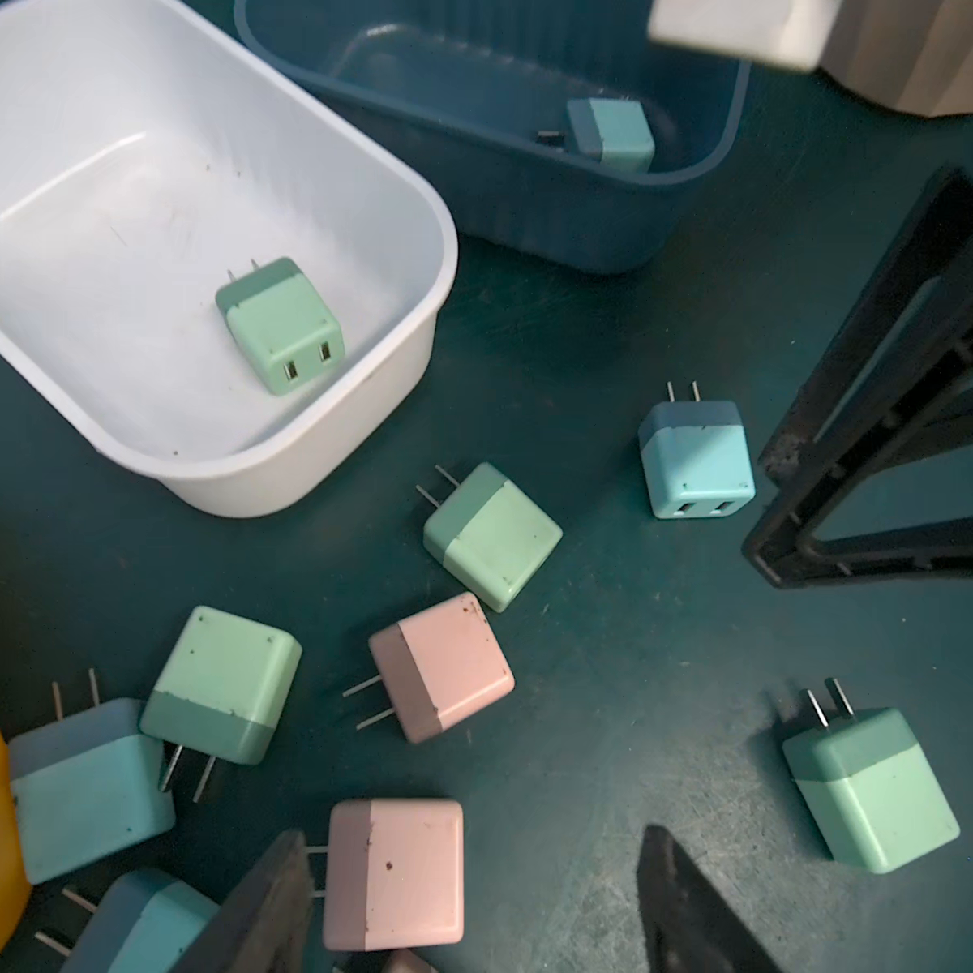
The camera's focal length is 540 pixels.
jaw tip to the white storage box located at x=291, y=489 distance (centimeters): 16
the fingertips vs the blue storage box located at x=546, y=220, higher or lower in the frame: lower
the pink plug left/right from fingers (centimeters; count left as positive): 3
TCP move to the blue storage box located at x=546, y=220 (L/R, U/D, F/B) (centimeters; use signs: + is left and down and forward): -4, -9, 24
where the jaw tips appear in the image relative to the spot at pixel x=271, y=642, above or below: below
